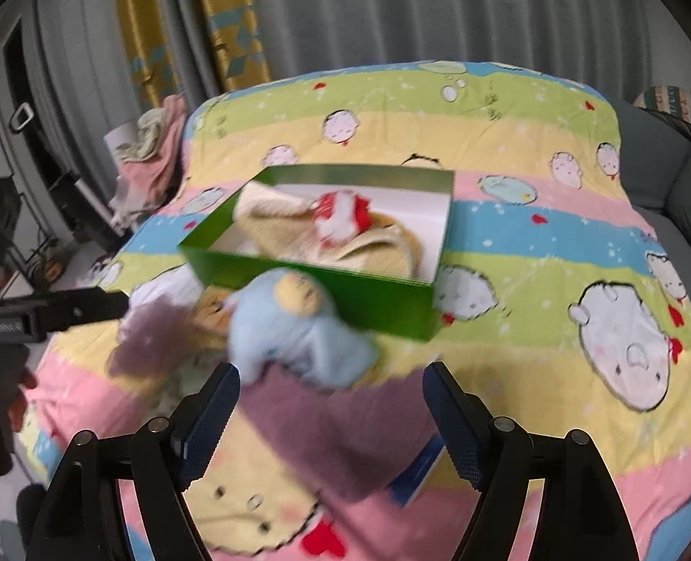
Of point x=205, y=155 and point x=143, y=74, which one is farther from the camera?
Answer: point x=143, y=74
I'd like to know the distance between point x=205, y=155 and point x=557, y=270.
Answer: 0.703 m
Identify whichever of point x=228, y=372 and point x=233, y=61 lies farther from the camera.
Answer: point x=233, y=61
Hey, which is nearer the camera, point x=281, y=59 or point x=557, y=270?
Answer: point x=557, y=270
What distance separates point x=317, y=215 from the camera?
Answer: 0.267 m
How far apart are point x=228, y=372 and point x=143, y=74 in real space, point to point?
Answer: 1.308 m
